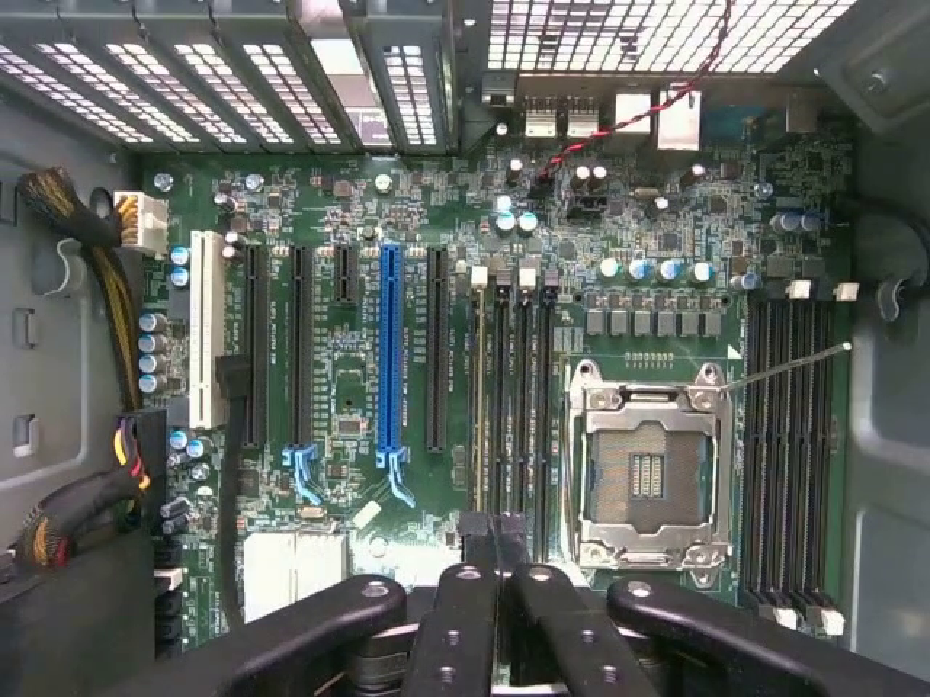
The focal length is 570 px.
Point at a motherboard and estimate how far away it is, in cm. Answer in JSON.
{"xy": [475, 333], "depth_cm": 25.9}
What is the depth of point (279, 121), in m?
0.222
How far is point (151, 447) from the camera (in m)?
0.248
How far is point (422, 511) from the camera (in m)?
0.262
